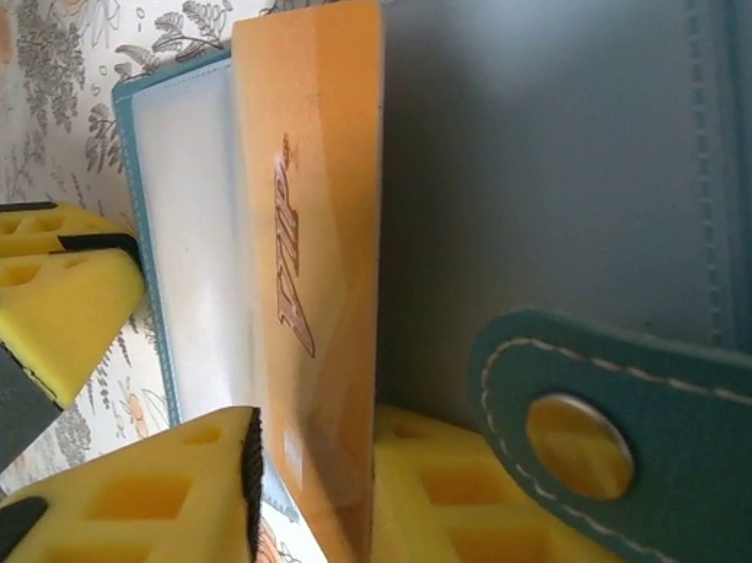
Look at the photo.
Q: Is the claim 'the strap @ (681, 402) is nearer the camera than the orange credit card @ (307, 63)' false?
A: no
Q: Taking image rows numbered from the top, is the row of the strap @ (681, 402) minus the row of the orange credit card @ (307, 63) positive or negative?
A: positive
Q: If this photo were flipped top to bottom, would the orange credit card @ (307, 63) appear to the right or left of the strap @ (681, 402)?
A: left
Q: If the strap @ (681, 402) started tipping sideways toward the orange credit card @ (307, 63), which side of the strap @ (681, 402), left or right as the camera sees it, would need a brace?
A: left
